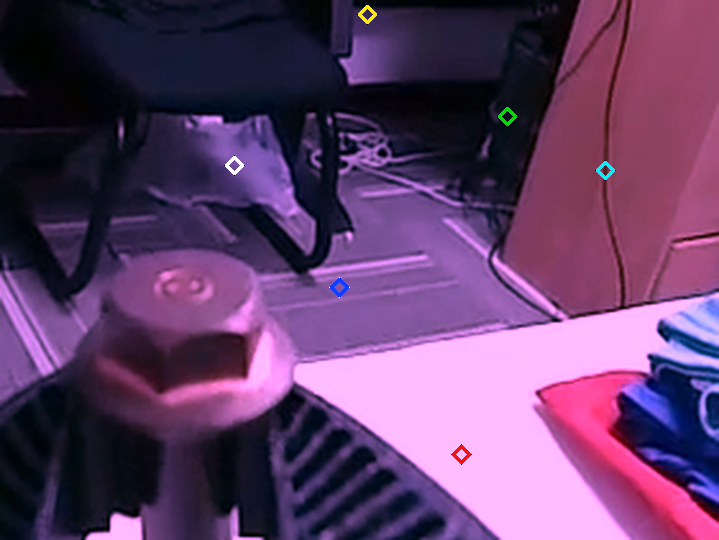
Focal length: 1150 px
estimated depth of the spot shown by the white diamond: 2.43 metres
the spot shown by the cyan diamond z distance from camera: 2.11 metres
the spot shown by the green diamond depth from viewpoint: 2.51 metres
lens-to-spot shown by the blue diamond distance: 2.09 metres
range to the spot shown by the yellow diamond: 2.67 metres
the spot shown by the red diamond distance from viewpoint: 0.55 metres
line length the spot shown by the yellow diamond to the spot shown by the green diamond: 0.43 metres
